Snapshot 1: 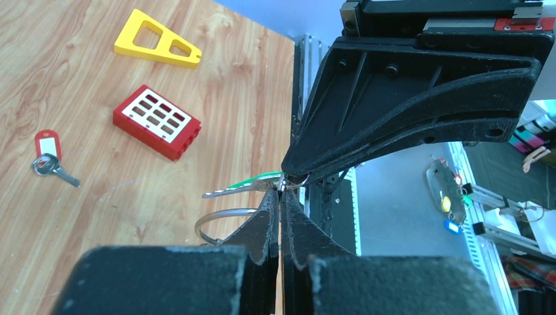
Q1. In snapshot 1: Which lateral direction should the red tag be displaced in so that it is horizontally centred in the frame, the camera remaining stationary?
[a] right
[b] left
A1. [a]

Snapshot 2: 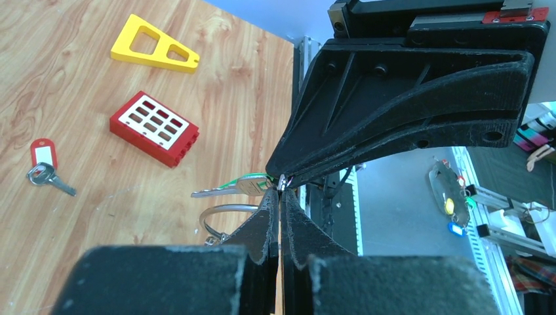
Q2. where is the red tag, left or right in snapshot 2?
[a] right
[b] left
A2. [b]

